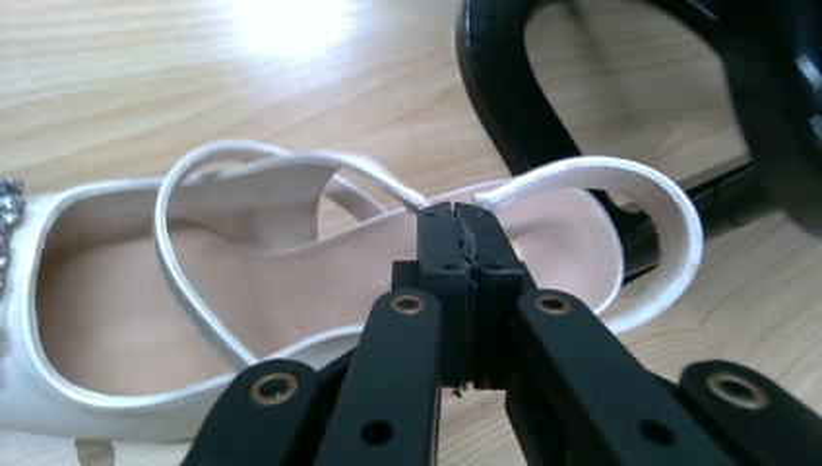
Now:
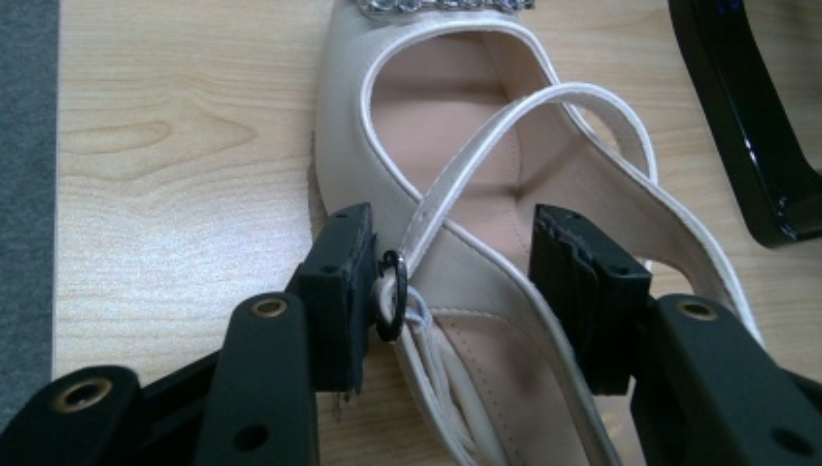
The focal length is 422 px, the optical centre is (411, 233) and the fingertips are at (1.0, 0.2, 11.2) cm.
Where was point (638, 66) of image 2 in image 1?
[434, 152]
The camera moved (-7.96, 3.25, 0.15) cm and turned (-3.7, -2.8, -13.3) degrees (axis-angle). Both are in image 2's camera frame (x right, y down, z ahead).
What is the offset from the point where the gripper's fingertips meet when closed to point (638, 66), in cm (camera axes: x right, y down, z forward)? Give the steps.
In image 1: (434, 152)
Lens distortion: small
Corrected for the turn = (434, 152) rotated by (3.7, 2.8, 13.3) degrees = (477, 133)
Shift in x = 477 - 638 = -161 px
Pixels from centre = 477 - 411 = 66 px
Depth = (focal length * move right - pixels from centre * move ahead) / shift = (422 * (-7.96) - 66 * 0.15) / (-161) = (-3359.12 - 9.9) / (-161) = -3369.02 / (-161) = 20.9 cm
Right of the camera ≈ 11.4 cm
Down from the camera ≈ -8.3 cm
From the fingertips = (right, down, depth) - fingertips = (11.4, -8.3, 20.9) - (1.0, 0.2, 11.2) = (10.4, -8.5, 9.7) cm
Between the fingers? no
